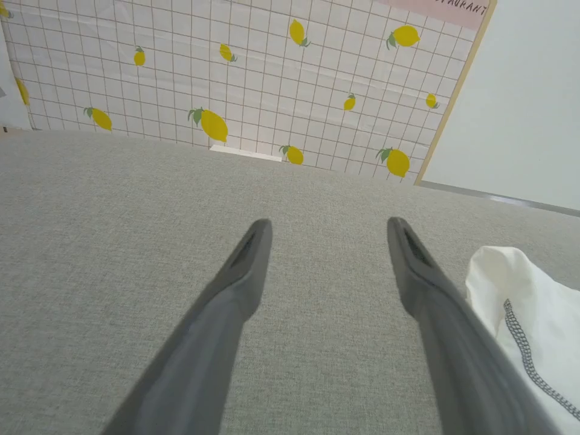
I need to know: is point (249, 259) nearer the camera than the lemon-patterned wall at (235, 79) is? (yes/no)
Yes.

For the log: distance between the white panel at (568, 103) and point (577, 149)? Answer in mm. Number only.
222

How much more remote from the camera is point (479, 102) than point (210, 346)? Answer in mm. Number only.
890

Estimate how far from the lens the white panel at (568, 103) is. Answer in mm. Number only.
928

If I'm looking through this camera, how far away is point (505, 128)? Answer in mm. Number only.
1003

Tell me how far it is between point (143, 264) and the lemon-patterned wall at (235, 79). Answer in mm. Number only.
739

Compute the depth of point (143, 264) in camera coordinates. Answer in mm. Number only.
242

